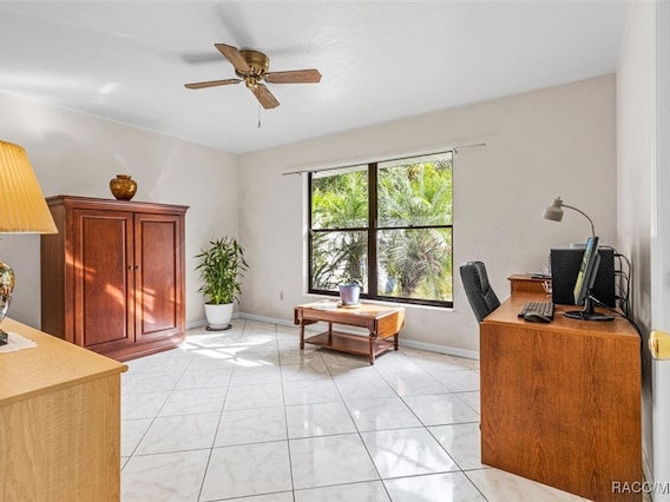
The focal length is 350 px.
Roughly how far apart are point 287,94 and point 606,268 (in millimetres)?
2814

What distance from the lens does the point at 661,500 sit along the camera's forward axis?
1.29 metres

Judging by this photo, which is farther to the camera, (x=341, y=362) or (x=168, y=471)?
(x=341, y=362)

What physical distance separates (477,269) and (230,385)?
2.05m

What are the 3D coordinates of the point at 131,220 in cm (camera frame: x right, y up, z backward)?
(-201, 29, -339)

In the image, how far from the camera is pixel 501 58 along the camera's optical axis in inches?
105

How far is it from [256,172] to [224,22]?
2.95 m

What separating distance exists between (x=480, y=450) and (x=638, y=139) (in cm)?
185

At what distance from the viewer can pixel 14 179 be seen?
1.09 m

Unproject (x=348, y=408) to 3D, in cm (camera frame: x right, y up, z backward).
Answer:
(9, -108, -243)

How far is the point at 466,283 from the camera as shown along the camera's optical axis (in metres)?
2.11

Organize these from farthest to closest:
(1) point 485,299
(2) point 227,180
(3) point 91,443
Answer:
1. (2) point 227,180
2. (1) point 485,299
3. (3) point 91,443

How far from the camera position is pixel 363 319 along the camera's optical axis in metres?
3.25

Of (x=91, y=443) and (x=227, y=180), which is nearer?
(x=91, y=443)

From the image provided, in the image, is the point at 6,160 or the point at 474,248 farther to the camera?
the point at 474,248

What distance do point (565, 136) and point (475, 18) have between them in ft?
4.78

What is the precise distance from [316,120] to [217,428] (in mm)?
3160

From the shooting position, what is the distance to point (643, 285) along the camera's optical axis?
179 cm

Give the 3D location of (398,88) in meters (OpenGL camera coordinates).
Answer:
(0.56, 1.44, -3.16)

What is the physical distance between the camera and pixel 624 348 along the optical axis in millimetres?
1541

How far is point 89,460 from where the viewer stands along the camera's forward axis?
0.97m

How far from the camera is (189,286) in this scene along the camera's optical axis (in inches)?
181

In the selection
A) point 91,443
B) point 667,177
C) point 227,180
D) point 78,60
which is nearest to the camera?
point 91,443
